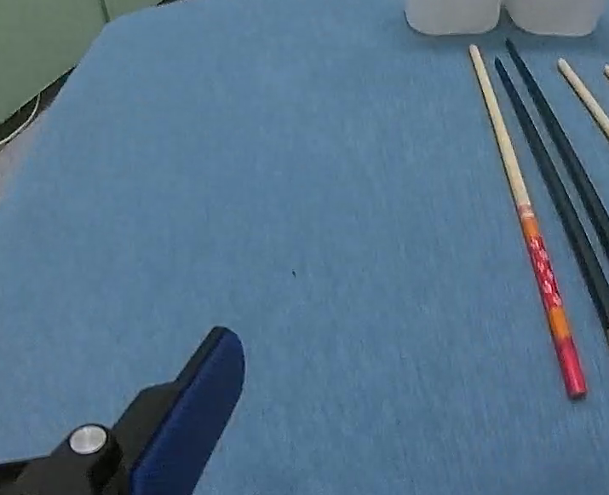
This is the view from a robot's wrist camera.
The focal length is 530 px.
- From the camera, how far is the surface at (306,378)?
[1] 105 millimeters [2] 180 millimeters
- 2
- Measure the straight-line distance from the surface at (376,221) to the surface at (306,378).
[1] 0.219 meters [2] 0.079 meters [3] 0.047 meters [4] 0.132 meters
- 2
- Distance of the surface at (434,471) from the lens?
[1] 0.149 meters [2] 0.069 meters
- 1
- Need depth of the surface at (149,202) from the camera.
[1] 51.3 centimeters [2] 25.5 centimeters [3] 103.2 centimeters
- 2
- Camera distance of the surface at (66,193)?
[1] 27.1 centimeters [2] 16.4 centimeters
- 1
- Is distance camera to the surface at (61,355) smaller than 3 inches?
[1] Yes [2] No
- 2
